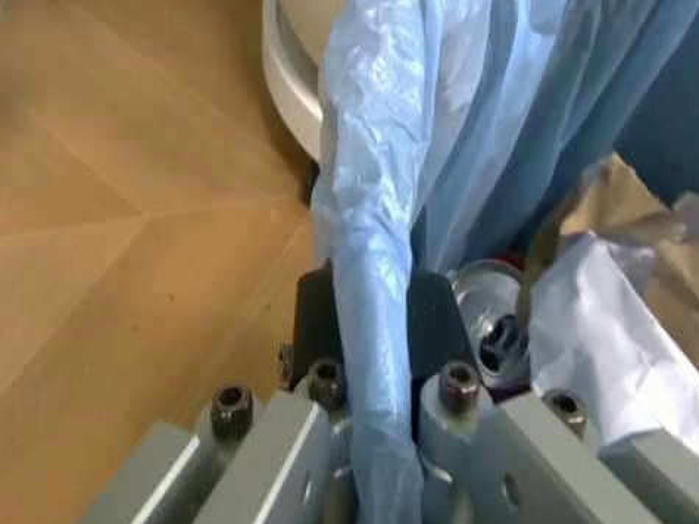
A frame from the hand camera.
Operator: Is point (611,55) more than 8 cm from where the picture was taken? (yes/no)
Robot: yes
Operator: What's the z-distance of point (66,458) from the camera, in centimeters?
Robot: 40.2 cm
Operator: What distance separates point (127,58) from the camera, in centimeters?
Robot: 61.7 cm
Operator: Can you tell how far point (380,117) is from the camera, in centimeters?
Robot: 11.2 cm
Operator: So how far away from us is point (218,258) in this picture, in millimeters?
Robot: 507 mm
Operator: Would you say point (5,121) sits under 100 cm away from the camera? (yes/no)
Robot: yes
